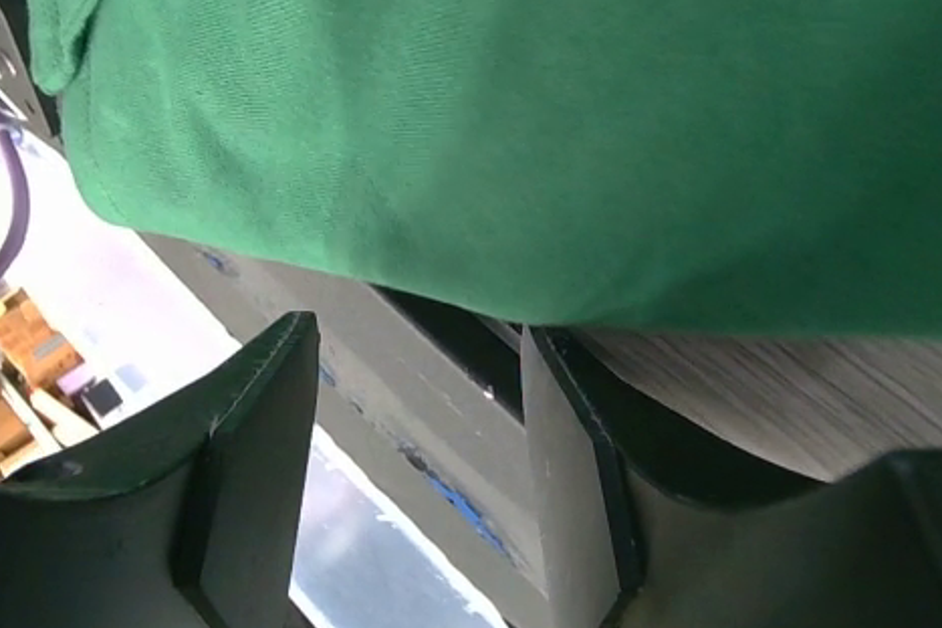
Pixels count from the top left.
I'm aiming for the green cloth located at [646, 41]: left or right from here?
=> right
